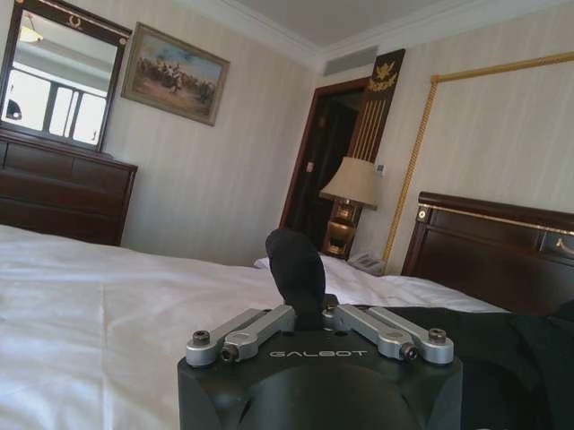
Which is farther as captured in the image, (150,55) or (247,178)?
(247,178)

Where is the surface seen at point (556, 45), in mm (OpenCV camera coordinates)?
(1376, -899, 1810)

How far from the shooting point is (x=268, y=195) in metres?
3.699

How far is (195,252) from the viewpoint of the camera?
341.4 centimetres

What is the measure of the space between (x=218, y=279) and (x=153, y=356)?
562 mm

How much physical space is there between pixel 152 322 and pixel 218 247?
2815 millimetres

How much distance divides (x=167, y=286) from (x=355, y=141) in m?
2.339

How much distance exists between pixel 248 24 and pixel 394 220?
226.7cm

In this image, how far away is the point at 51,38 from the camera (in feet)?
8.328

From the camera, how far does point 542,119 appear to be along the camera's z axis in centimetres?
179.7

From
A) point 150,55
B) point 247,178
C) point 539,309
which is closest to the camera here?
point 539,309

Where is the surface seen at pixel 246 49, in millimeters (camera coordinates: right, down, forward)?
(-400, -1591, 3290)

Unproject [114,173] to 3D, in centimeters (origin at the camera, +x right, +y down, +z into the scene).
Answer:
(-124.8, -33.2, 251.6)

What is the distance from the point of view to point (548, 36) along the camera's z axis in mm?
1848

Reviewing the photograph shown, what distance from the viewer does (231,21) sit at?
317.4 centimetres

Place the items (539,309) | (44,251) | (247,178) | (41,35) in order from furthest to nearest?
1. (247,178)
2. (41,35)
3. (539,309)
4. (44,251)

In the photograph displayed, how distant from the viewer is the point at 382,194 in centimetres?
262.7

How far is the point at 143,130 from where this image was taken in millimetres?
2990

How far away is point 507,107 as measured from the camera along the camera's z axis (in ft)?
6.426

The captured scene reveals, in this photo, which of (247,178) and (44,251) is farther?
(247,178)

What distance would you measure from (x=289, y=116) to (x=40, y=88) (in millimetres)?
2119

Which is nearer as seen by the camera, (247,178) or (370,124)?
(370,124)

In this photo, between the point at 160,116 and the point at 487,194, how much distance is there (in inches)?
101.36
